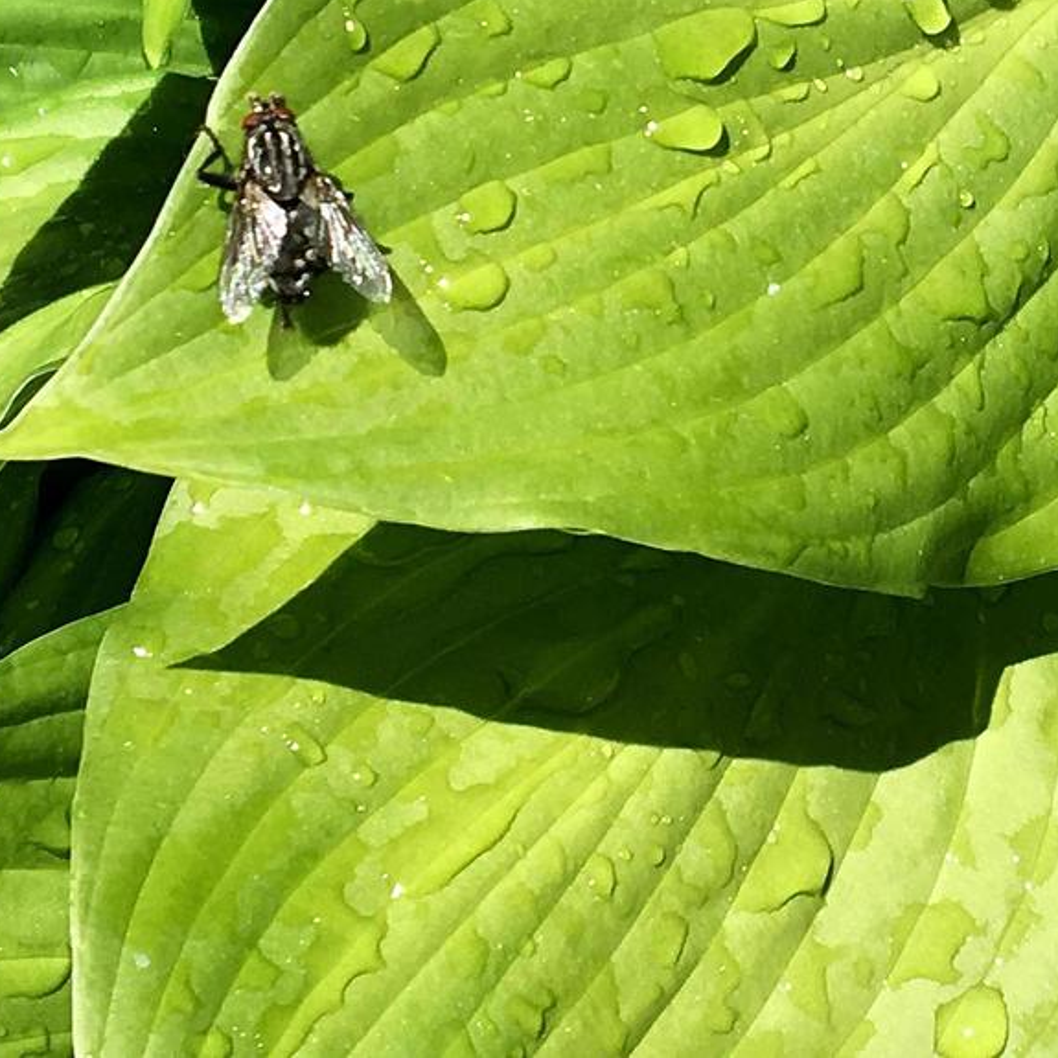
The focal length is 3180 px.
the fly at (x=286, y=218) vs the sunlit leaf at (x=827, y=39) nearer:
The fly
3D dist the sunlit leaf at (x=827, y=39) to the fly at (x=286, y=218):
1.6 in
